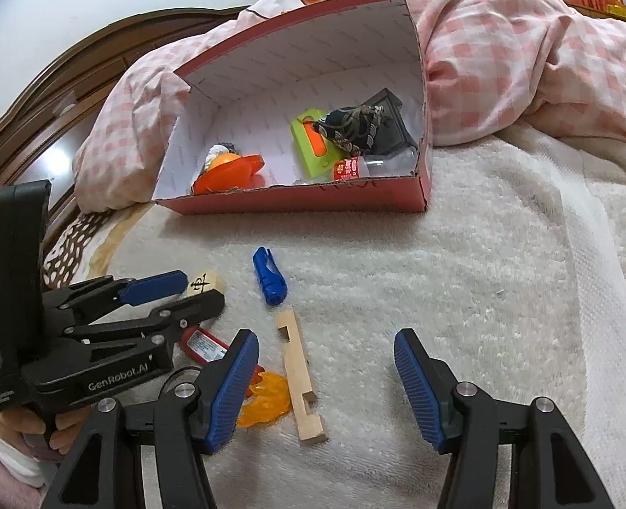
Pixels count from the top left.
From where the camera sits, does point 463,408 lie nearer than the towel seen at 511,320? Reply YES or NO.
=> YES
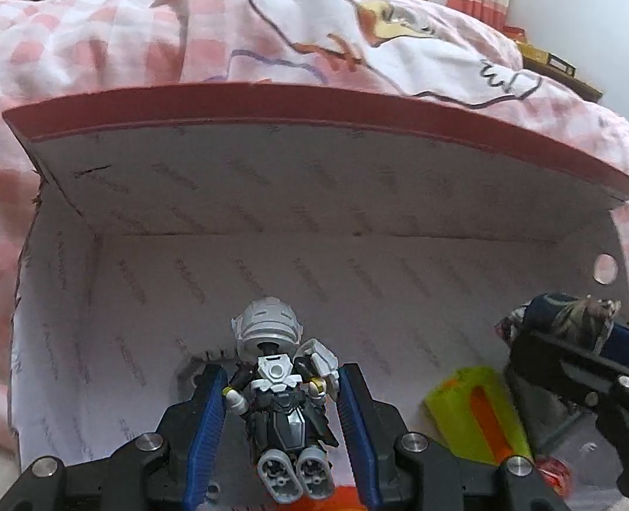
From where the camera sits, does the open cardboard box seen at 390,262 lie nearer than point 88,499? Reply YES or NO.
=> NO
